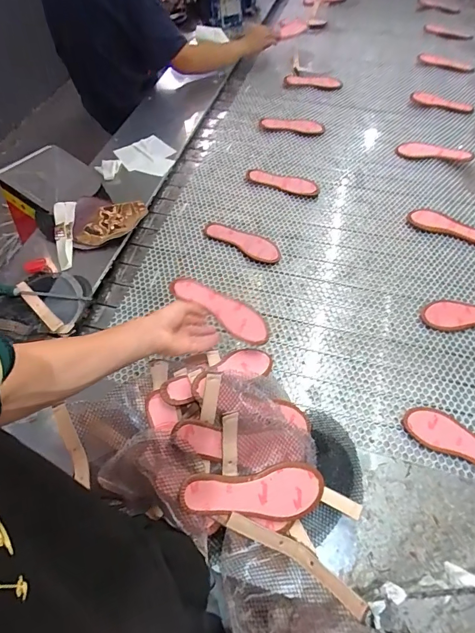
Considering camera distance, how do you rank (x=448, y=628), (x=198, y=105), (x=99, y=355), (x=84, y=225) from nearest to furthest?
(x=99, y=355), (x=448, y=628), (x=84, y=225), (x=198, y=105)

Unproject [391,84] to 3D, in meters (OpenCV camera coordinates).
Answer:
(0.616, -0.927, 1.490)

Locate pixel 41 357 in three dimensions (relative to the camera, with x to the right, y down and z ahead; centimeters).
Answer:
(-22.6, 4.7, 43.0)

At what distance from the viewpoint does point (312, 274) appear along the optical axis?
0.95m

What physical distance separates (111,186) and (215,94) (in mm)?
586

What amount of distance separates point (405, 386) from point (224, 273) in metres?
0.50

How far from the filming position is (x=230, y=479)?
1.918ft

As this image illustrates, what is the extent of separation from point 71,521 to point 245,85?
1550 millimetres

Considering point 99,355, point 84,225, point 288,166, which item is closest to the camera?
point 99,355

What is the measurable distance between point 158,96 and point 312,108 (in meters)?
0.55

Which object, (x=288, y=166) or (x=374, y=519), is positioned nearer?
(x=374, y=519)

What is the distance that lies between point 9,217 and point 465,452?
2256 mm

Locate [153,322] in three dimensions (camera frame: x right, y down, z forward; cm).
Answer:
(-12.9, 0.9, 57.7)

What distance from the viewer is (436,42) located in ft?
6.02

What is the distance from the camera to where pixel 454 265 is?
0.95 m

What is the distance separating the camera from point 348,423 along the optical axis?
0.75 meters

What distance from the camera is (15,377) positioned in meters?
0.40

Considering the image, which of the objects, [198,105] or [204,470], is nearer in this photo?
[204,470]

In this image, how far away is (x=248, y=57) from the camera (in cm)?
146.7

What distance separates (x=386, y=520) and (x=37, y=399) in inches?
22.59

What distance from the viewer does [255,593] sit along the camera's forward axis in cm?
56.2

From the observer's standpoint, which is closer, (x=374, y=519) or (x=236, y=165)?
(x=374, y=519)

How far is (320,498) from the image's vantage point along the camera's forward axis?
0.61m
